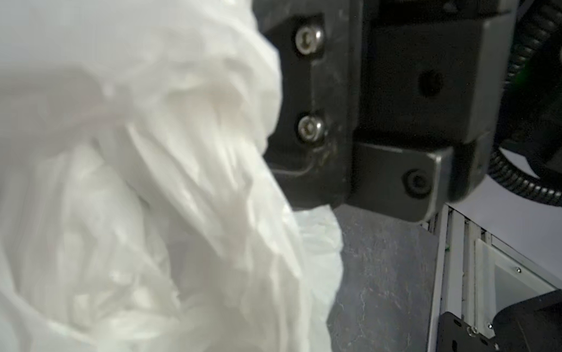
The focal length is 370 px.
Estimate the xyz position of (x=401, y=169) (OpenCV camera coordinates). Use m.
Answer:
(0.031, -0.001, 0.105)

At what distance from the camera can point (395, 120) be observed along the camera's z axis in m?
0.110

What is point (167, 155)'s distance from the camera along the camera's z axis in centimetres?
5.9

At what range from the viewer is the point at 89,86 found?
0.048 m

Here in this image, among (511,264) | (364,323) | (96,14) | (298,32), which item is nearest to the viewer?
(96,14)

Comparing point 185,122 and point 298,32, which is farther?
point 298,32

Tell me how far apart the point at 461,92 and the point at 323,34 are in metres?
0.036

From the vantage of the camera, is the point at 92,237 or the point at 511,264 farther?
the point at 511,264

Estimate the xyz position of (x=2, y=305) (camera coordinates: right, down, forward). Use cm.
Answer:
(-4.5, 1.9, 5.2)

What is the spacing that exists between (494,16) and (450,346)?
0.430 meters

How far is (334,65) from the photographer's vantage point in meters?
0.100

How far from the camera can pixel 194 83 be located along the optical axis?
0.056m

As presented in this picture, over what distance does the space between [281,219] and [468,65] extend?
5.9 centimetres

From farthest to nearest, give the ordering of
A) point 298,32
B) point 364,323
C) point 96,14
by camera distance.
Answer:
point 364,323
point 298,32
point 96,14

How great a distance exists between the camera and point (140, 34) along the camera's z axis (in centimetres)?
4.8

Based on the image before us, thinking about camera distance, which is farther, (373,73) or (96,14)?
(373,73)

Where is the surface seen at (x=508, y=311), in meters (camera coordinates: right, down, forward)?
(0.196, 0.113, 0.347)

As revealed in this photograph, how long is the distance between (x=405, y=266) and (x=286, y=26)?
1.534 feet

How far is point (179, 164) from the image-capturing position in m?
0.060

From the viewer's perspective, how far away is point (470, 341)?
461 mm

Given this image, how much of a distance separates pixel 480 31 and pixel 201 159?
71mm

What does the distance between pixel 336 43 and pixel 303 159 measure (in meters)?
0.029

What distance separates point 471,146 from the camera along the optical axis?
0.105 metres
